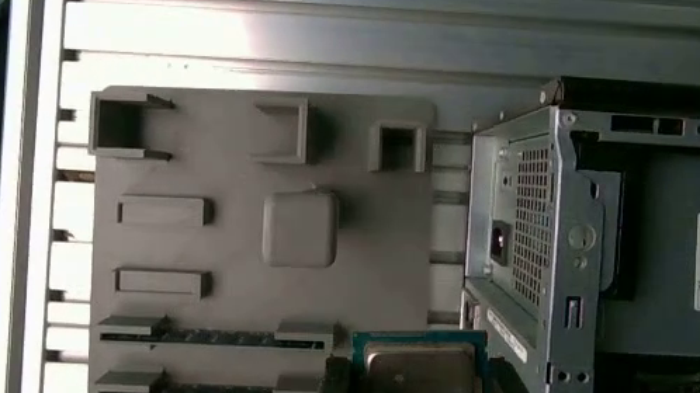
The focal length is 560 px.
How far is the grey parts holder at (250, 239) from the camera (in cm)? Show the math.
Real size ≈ 21.7 cm
Opposite edges: (92, 246), (428, 252)
Apparent size = sqrt((428 - 92)^2 + (252 - 246)^2) = 336 px
Depth = focal length * real size / apparent size = 560 * 21.7 / 336 = 36.2 cm
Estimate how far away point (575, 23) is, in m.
0.369
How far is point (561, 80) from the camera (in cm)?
19.6
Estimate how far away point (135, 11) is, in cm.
36.4
